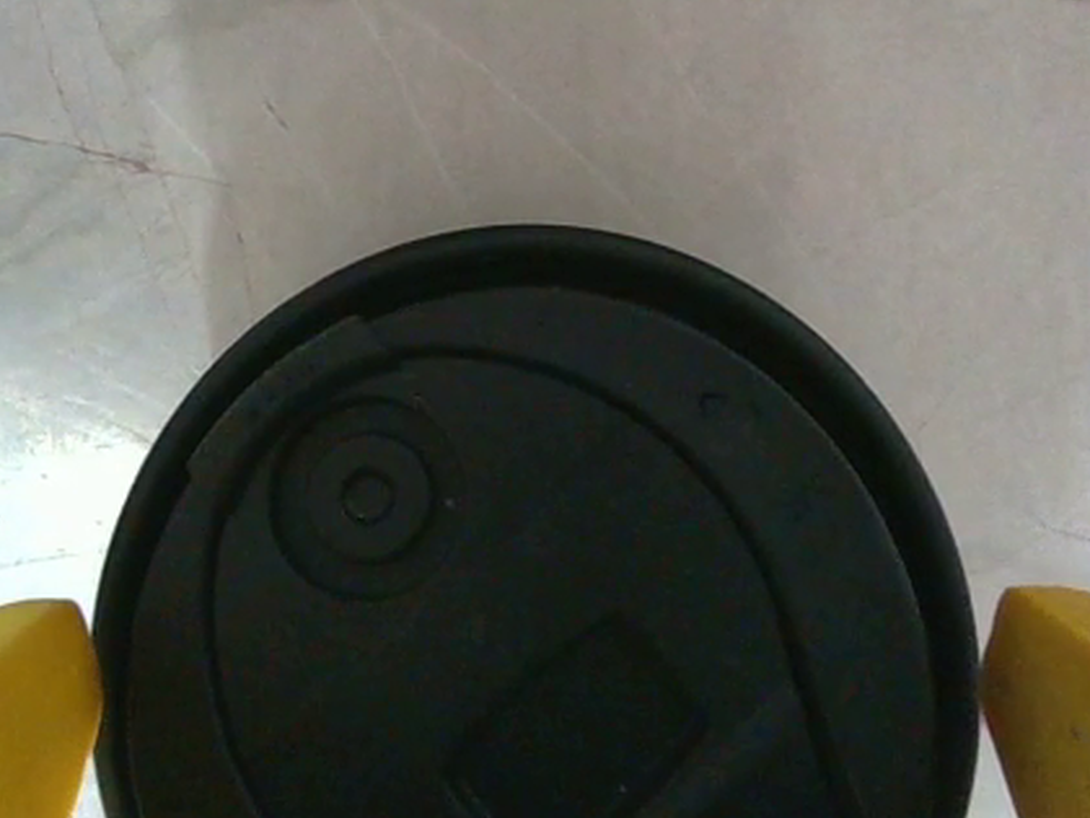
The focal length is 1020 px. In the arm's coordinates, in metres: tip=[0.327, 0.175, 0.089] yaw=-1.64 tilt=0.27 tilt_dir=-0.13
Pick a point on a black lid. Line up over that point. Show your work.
Black lid: pixel (529, 565)
Spot straight below the gripper: (537, 653)
Error right in the image ≈ -0.001 m
Error up in the image ≈ 0.008 m
Image right, in the arm's axes = (cos(yaw), sin(yaw)) = (cos(-1.64), sin(-1.64)) = (-0.069, -0.998)
Image up, in the arm's axes = (-sin(yaw), cos(yaw)) = (0.998, -0.069)
Move = error right · image right + error up · image up = -0.001 · (-0.069, -0.998) + 0.008 · (0.998, -0.069) = (0.008, 0.000) m
New position = tip + move = (0.327, 0.175) + (0.008, 0.000) = (0.335, 0.175) m
Distance to move = √(0.008² + 0.000²) = 0.008 m
Already lined up (within 0.02 m)? 0.008 < 0.02, so yes
